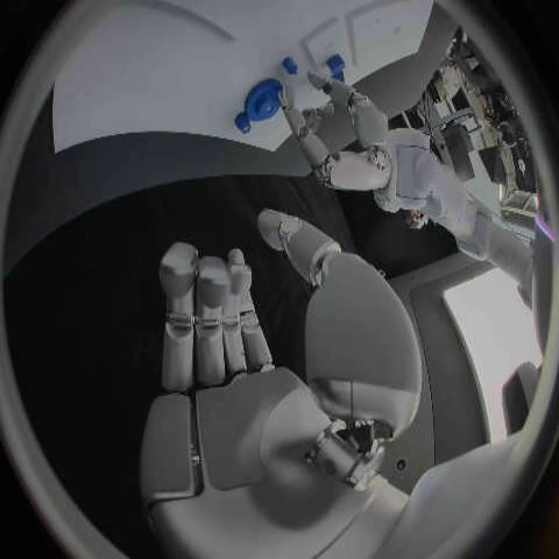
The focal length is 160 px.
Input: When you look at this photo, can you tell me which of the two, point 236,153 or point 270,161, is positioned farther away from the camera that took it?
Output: Point 270,161
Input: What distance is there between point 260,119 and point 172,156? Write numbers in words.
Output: Fourteen centimetres
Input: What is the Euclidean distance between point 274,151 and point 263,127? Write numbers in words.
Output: Thirteen centimetres
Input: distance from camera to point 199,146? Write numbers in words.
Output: Nineteen centimetres
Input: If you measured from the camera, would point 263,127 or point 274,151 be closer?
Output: Point 263,127
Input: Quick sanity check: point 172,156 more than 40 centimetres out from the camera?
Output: No
